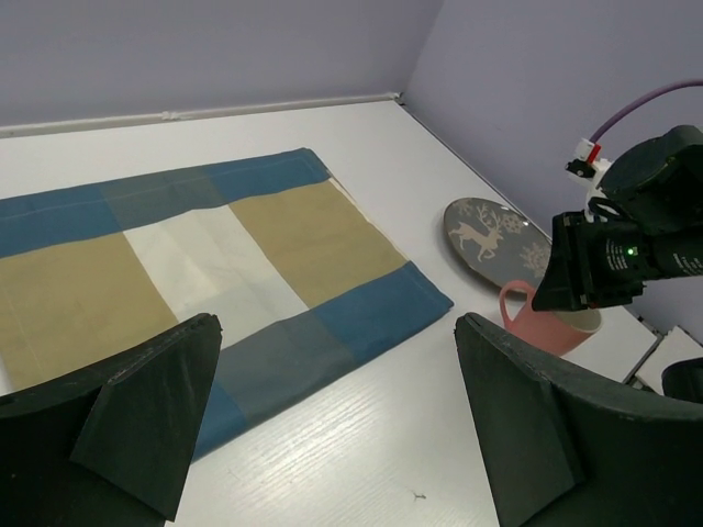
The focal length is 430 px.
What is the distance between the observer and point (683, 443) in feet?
0.16

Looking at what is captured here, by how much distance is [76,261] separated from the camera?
45.8cm

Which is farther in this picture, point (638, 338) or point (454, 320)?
point (638, 338)

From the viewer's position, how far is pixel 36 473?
64 mm

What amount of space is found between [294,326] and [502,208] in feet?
1.53

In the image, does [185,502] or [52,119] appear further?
[52,119]

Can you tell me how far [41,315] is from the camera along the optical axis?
40.8cm

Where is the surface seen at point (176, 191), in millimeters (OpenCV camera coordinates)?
(-238, -104, 569)

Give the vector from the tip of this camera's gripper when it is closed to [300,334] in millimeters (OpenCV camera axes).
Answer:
(-56, 57, 336)

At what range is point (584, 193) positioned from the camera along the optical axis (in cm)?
77.7

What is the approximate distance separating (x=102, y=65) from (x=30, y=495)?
0.68m

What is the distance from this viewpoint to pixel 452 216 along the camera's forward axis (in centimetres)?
70.6

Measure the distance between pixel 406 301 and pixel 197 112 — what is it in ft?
1.53

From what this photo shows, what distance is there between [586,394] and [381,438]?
397mm

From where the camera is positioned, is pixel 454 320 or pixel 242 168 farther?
pixel 242 168

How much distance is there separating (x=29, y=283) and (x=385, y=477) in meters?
0.40

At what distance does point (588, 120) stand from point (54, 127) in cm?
83.3

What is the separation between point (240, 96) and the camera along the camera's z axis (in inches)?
29.64

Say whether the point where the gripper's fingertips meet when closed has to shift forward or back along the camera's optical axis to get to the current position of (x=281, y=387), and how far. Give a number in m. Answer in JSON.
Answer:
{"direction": "forward", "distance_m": 0.288}

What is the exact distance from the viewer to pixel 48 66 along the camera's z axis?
1.796 ft

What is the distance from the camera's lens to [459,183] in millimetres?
814

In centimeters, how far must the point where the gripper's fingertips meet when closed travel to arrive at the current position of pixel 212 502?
29.7

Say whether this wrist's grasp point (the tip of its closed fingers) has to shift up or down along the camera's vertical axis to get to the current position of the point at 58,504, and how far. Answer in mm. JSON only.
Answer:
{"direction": "down", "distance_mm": 23}

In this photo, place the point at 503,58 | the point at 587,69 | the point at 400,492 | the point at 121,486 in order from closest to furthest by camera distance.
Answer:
the point at 121,486
the point at 400,492
the point at 587,69
the point at 503,58

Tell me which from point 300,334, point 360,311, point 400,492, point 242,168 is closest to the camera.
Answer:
point 400,492

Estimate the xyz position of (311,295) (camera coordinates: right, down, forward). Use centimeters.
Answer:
(-5.3, 3.2, 52.7)

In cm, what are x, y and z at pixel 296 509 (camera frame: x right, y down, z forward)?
(-5.1, 21.1, 37.3)
